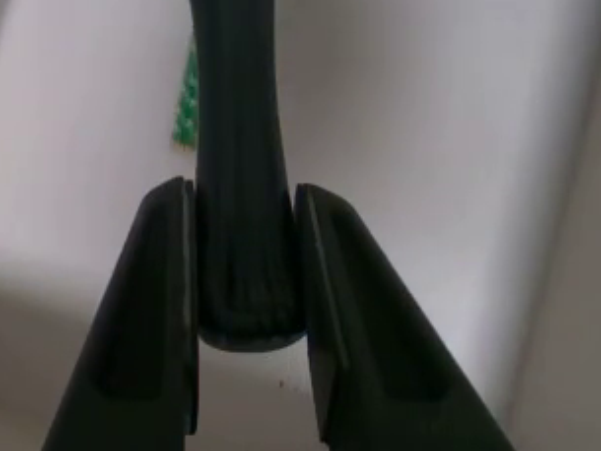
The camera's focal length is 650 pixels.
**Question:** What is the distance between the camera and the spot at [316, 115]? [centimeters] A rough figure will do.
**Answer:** 34 cm

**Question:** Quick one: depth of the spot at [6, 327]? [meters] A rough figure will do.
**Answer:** 0.34 m

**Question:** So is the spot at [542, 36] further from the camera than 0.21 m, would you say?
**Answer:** yep

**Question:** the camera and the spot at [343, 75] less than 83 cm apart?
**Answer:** yep

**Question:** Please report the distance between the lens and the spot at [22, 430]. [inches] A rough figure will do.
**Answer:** 12 in

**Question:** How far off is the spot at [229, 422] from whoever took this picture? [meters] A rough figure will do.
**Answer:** 0.33 m

